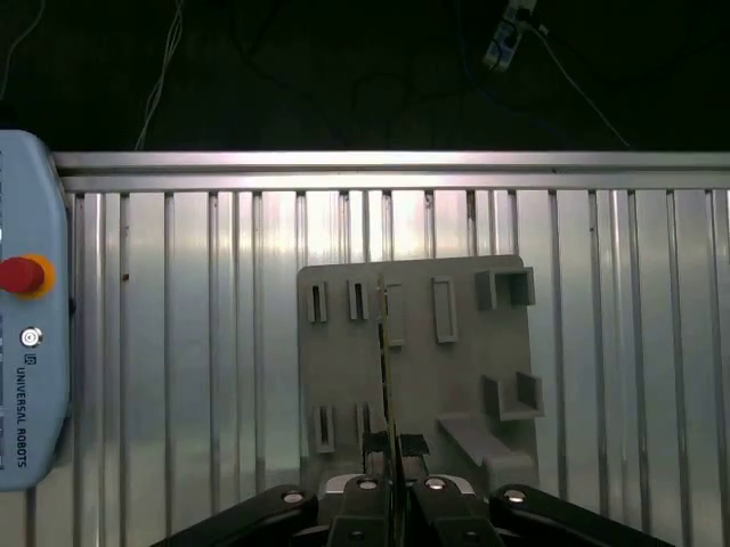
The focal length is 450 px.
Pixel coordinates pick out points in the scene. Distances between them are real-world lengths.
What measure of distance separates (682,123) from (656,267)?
1.171 m

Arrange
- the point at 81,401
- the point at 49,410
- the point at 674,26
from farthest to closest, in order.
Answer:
the point at 674,26, the point at 81,401, the point at 49,410

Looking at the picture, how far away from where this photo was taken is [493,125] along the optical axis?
1264 mm

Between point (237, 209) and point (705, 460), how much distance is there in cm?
49.8

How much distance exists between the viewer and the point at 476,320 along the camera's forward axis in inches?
16.17

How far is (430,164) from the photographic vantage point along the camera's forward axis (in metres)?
0.422

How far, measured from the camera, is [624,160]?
0.431 metres

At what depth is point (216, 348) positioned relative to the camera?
40.6cm

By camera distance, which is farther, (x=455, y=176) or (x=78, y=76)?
(x=78, y=76)

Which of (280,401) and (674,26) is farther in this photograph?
(674,26)

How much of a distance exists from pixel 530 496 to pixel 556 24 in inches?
59.72

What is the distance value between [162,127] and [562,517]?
1346mm

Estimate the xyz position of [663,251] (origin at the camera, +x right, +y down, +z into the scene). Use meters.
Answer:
(0.290, -0.028, 0.432)

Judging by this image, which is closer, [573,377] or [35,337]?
[35,337]

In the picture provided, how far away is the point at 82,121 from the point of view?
1.204 meters

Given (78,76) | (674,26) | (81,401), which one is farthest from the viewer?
(674,26)

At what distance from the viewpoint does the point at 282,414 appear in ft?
1.326

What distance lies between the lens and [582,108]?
1.283m

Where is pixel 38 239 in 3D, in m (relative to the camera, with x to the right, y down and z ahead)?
(-0.267, -0.033, 0.367)

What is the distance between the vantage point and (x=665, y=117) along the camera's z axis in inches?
51.11

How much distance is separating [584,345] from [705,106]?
1.318 metres

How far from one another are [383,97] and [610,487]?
1103mm

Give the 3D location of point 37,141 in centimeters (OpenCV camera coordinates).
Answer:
(-27.4, -11.6, 37.5)
